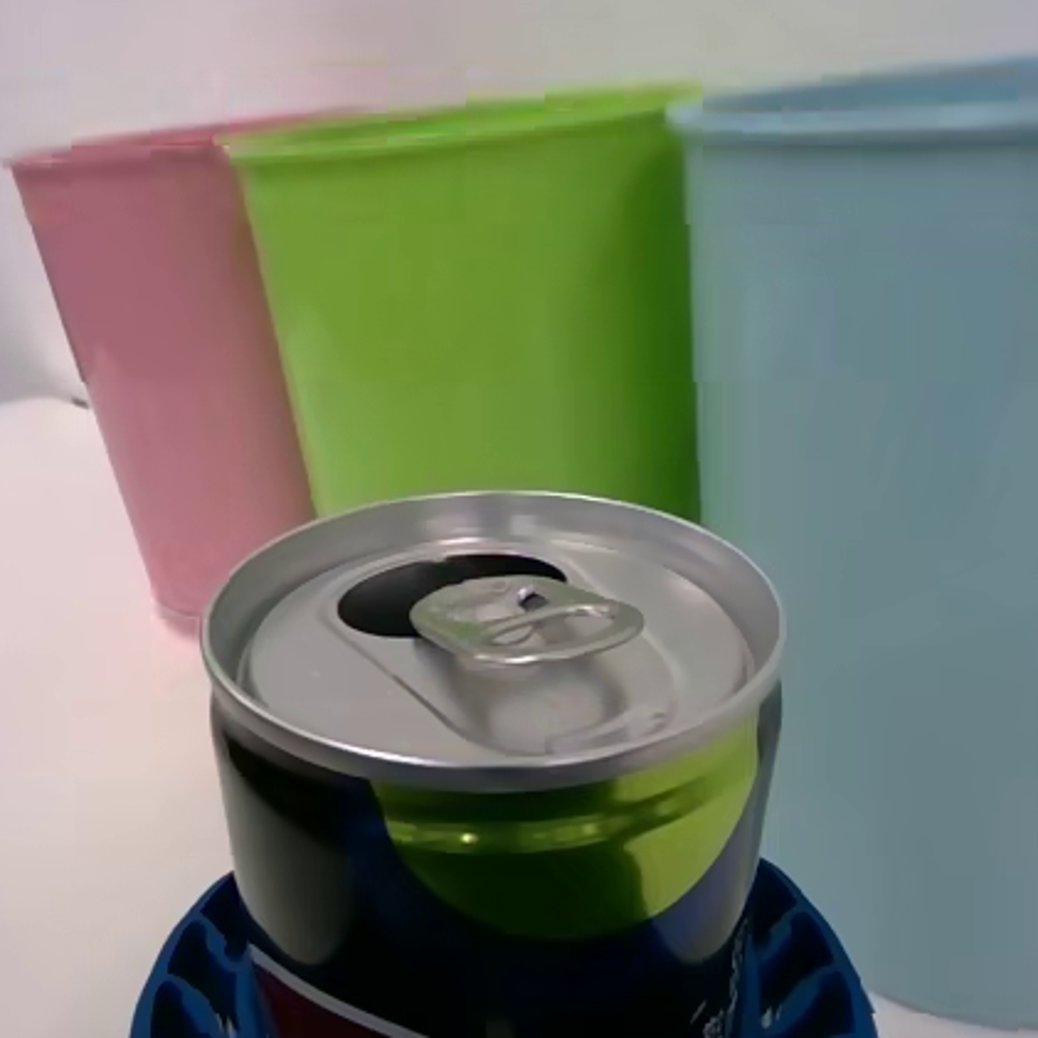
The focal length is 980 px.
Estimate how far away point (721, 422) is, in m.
0.24
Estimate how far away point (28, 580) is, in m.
0.59
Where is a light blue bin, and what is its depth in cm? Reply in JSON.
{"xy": [898, 339], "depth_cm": 18.7}
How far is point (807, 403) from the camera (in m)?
0.21
